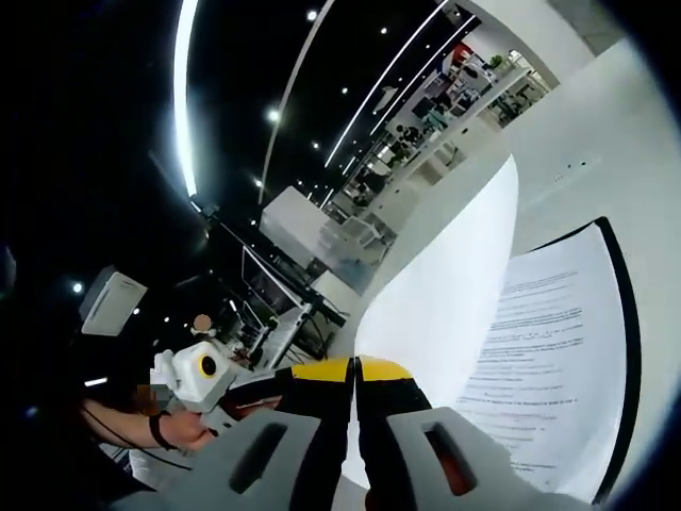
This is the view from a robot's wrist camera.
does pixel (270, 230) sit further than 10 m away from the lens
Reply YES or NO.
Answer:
NO
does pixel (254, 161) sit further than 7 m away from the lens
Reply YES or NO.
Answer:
NO
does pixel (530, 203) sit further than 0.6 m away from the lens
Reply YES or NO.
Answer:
NO
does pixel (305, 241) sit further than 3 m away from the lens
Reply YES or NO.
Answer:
YES
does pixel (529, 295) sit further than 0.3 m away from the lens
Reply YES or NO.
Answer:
NO
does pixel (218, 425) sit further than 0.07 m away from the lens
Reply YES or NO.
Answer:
YES
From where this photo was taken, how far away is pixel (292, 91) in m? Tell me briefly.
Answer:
The camera is 2.35 m from pixel (292, 91).
